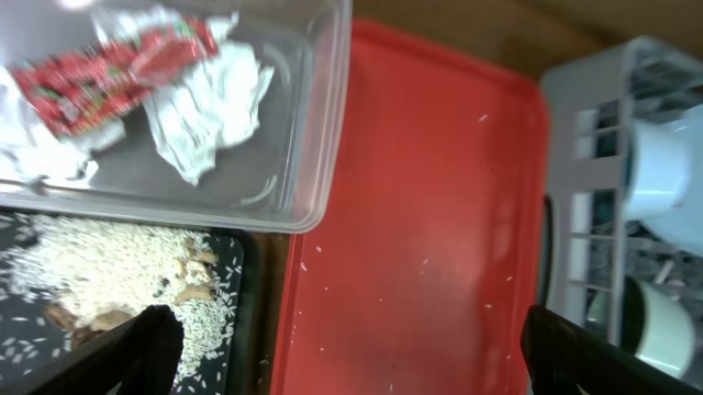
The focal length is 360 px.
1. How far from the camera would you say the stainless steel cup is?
No stainless steel cup in this image.
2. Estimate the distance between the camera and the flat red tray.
38.4 cm.
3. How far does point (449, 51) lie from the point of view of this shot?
38.7 cm.
